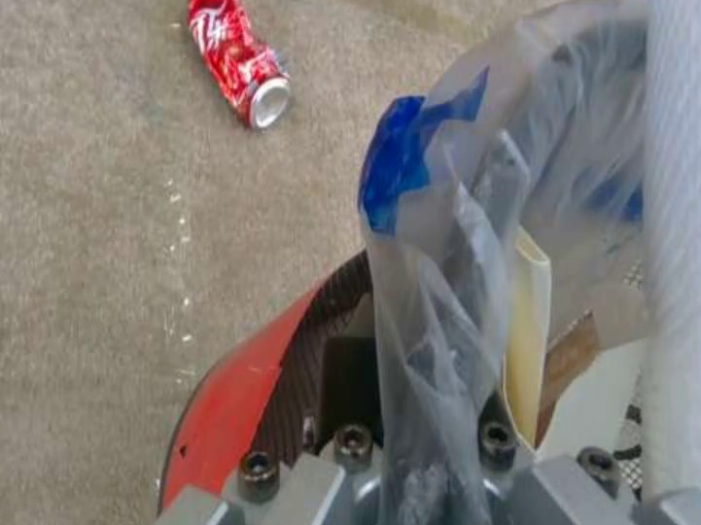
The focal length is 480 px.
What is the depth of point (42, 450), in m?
0.377
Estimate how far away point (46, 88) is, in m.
0.459
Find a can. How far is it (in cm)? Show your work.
Location: (236, 52)
Edges: (208, 69), (256, 37)
Span in the image = sqrt((256 - 208)^2 + (69 - 37)^2) = 58 px
True span: about 6.1 cm
Depth = focal length * true span / span in the image = 480 * 6.1 / 58 = 50.5 cm
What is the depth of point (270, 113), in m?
0.536
